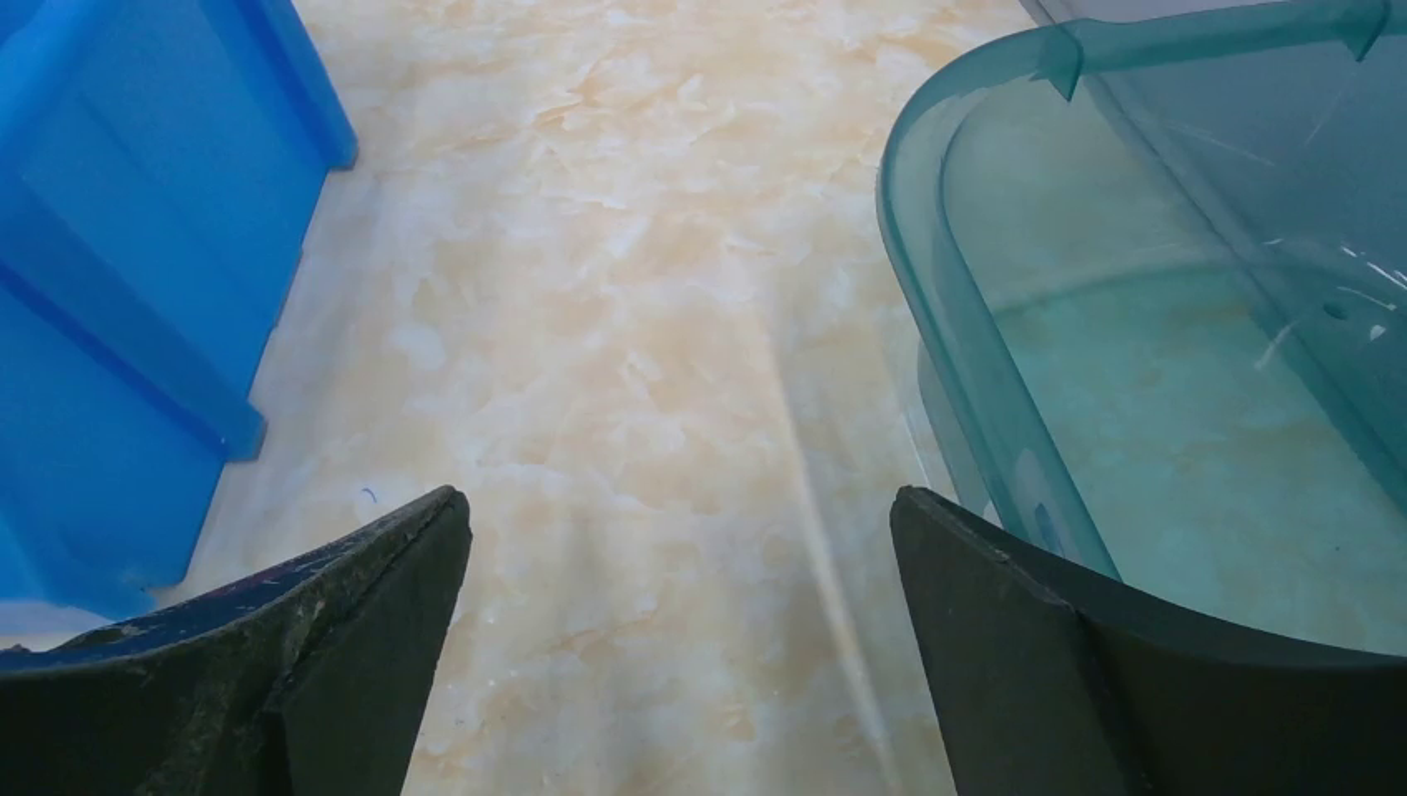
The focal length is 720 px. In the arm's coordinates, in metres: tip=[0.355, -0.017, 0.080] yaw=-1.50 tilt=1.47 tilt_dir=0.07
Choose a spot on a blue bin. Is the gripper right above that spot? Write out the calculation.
Blue bin: at (178, 136)
Where the gripper would land: (693, 607)
Offset right in the picture ≈ -0.146 m
Offset up in the picture ≈ 0.111 m
Picture right, in the arm's axes = (cos(yaw), sin(yaw)) = (cos(-1.50), sin(-1.50)) = (0.071, -0.997)
Picture up, in the arm's axes = (-sin(yaw), cos(yaw)) = (0.997, 0.071)
Move = offset right × picture right + offset up × picture up = -0.146 × (0.071, -0.997) + 0.111 × (0.997, 0.071) = (0.100, 0.153) m
Target = tip + move = (0.355, -0.017) + (0.100, 0.153) = (0.455, 0.136) m
Distance to move = √(0.100² + 0.153²) = 0.183 m
Lined up (within 0.02 m)? 0.183 ≥ 0.02, so no
